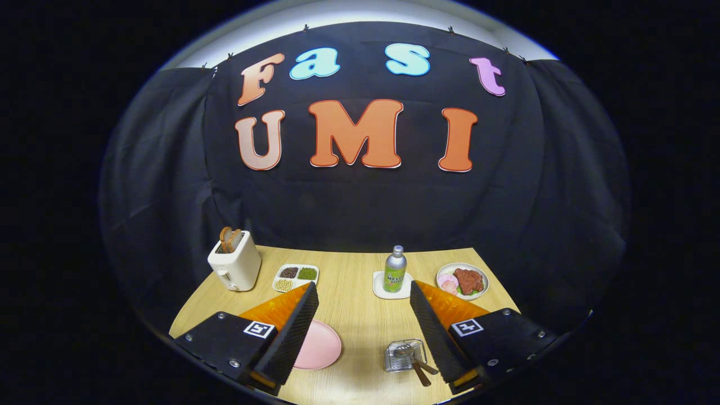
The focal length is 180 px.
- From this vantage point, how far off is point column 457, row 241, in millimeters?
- 769 mm
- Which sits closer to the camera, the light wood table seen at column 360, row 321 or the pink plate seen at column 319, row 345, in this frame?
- The pink plate
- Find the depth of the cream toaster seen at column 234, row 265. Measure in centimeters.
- 40.8 cm
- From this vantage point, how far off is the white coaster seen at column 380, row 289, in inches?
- 20.6 in
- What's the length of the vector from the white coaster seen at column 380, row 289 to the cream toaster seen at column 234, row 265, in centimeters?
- 44.7 cm
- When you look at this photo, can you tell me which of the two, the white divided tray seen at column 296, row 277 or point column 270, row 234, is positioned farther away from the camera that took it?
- Point column 270, row 234
